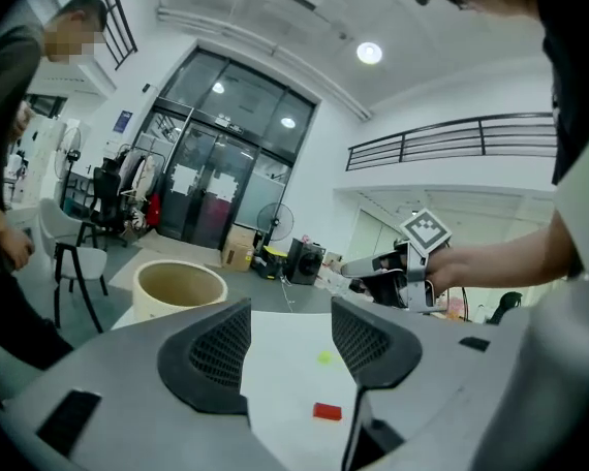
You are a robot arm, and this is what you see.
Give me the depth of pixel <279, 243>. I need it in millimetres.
Looks like 3543mm.
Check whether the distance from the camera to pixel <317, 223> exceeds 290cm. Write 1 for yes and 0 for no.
1
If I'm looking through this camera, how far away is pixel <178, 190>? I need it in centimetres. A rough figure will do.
About 263cm.
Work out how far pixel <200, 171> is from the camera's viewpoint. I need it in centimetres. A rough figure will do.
I'd say 276cm.
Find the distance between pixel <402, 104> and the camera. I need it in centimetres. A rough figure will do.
Roughly 263cm.
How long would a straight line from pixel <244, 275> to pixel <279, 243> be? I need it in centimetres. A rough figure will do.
My estimate is 118cm.
